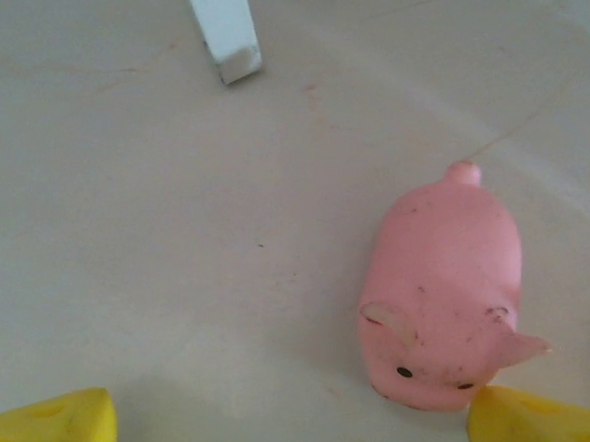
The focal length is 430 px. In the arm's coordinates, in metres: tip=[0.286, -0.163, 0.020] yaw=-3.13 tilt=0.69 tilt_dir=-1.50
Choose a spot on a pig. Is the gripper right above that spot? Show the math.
Pig: pixel (440, 302)
Spot straight below the gripper: (292, 406)
Offset right in the image ≈ 0.029 m
Offset up in the image ≈ 0.021 m
Image right, in the arm's axes = (cos(yaw), sin(yaw)) = (cos(-3.13), sin(-3.13)) = (-1.000, -0.012)
Image up, in the arm's axes = (-sin(yaw), cos(yaw)) = (0.012, -1.000)
Move = offset right * image right + offset up * image up = 0.029 * (-1.000, -0.012) + 0.021 * (0.012, -1.000) = (-0.029, -0.021) m
Target = tip + move = (0.286, -0.163) + (-0.029, -0.021) = (0.257, -0.184) m
Distance to move = sqrt((-0.029)^2 + (-0.021)^2) = 0.036 m
Lined up (within 0.02 m)? 0.036 >= 0.02, so no
